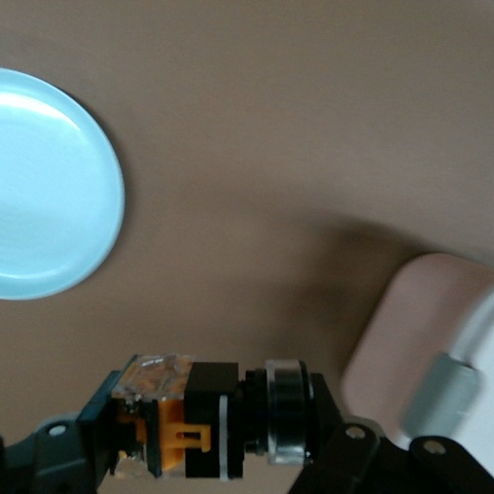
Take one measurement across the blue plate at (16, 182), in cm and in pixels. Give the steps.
Physical span ≈ 18.6 cm
Edges: (16, 71), (16, 298)
Span in pixels = 298 - 71 = 227 px
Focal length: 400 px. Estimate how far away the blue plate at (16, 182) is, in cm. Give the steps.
Depth = focal length * physical span / span in pixels = 400 * 18.6 / 227 = 32.8 cm
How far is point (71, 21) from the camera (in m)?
0.310
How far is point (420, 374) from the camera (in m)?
0.302
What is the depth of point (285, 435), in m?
0.124
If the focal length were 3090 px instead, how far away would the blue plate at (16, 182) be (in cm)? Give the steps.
Depth = focal length * physical span / span in pixels = 3090 * 18.6 / 227 = 253.2 cm
